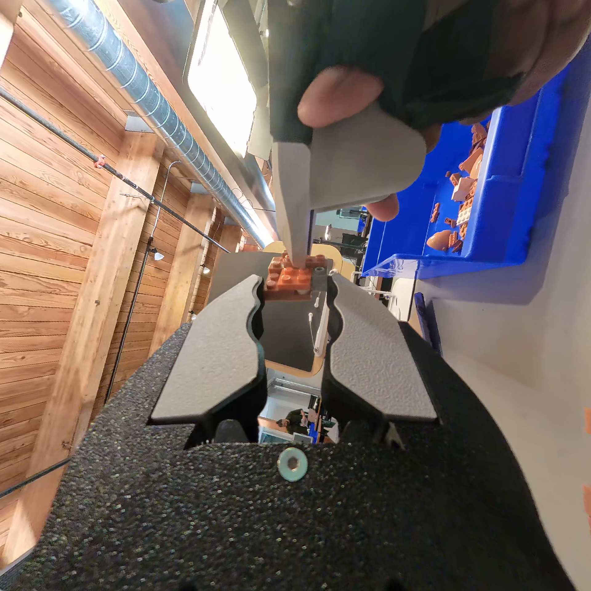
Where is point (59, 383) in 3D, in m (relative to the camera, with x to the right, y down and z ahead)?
(-2.264, 0.845, 2.383)

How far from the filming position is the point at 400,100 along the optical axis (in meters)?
0.085

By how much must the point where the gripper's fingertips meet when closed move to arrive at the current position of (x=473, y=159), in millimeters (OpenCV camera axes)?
(213, -153, 152)

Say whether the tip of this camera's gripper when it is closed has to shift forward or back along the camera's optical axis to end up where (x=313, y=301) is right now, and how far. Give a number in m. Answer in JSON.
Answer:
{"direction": "forward", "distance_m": 0.479}

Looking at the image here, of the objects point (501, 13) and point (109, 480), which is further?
point (501, 13)

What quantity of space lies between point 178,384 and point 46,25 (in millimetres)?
3253

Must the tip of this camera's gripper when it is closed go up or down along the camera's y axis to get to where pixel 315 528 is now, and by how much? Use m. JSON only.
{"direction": "down", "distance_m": 0.049}

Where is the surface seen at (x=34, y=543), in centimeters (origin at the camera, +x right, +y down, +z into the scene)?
(-233.8, 221.7, 221.7)

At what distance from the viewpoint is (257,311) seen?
0.331 feet

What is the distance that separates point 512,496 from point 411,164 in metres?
0.103

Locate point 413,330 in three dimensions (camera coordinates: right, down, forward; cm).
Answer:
(4.3, 1.3, 8.9)

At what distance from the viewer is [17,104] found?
4.596 feet

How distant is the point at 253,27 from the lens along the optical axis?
63.0 centimetres

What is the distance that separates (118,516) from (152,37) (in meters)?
3.075

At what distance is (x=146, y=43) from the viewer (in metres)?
2.039

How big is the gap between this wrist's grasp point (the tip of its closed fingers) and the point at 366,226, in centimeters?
441.9

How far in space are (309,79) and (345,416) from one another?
4.25 inches

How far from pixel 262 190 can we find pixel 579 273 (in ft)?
15.216

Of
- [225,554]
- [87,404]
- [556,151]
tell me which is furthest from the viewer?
[87,404]

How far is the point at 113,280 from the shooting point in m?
2.448

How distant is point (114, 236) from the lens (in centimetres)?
250.5

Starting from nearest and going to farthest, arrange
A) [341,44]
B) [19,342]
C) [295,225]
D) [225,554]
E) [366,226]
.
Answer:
1. [225,554]
2. [341,44]
3. [295,225]
4. [19,342]
5. [366,226]

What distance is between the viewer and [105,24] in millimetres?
1481

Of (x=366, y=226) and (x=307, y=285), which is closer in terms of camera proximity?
(x=307, y=285)

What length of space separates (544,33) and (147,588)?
0.183 meters

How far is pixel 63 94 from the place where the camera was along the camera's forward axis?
6.712ft

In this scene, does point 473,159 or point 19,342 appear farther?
point 19,342
